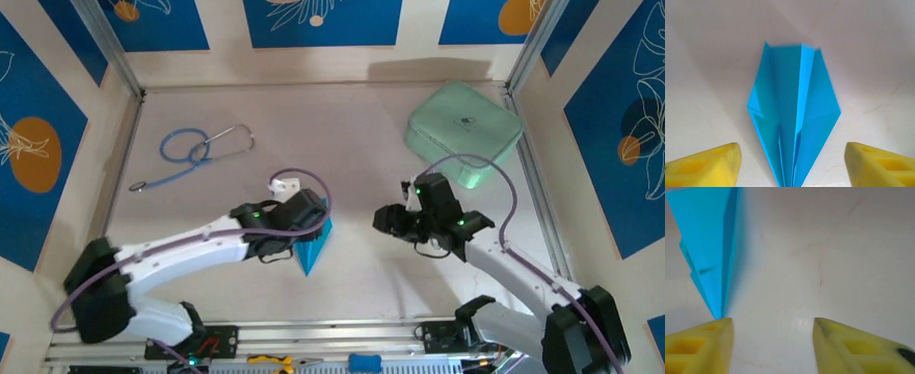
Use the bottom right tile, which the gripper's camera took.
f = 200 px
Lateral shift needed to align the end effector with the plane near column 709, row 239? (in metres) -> 0.074 to the left
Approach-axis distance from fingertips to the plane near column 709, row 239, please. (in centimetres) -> 14.6
